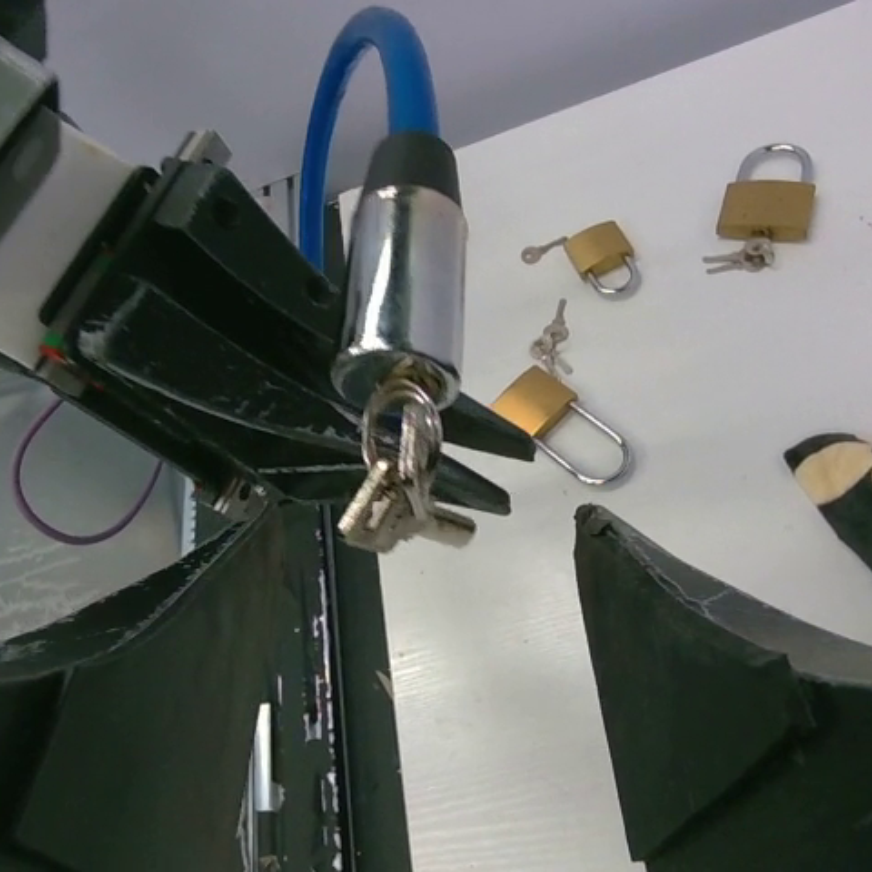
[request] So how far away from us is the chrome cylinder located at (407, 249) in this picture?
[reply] 13.2 centimetres
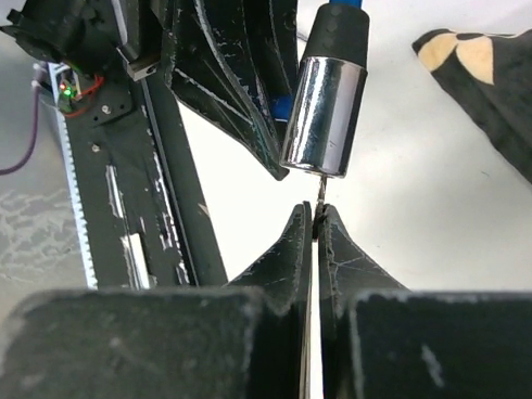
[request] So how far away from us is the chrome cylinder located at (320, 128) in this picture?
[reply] 14.3 centimetres
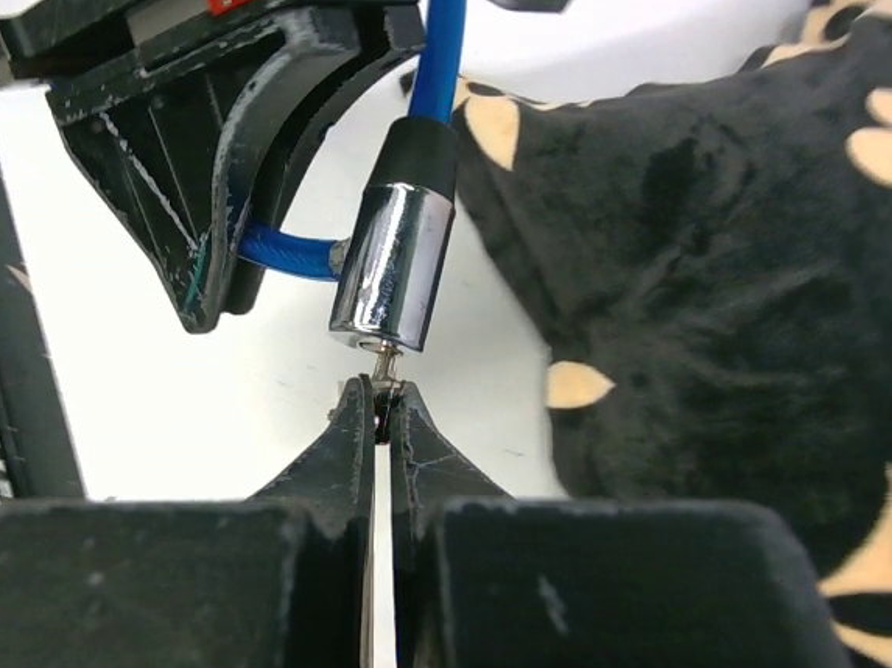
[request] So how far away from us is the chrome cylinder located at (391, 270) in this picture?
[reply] 14.8 centimetres
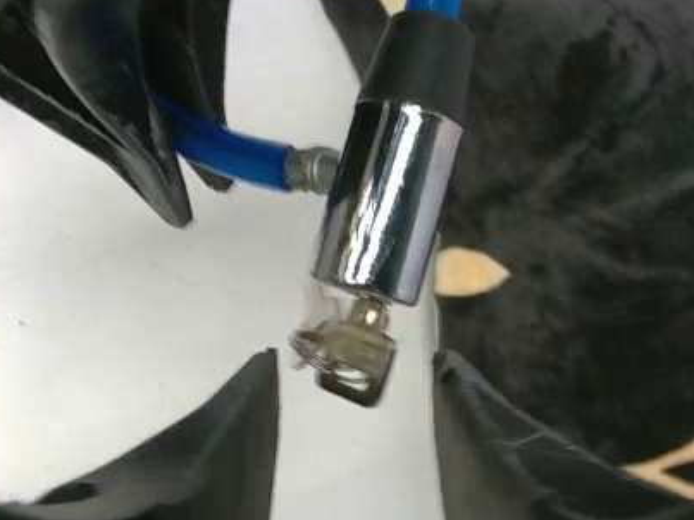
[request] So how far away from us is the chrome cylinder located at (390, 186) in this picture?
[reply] 13.4 centimetres
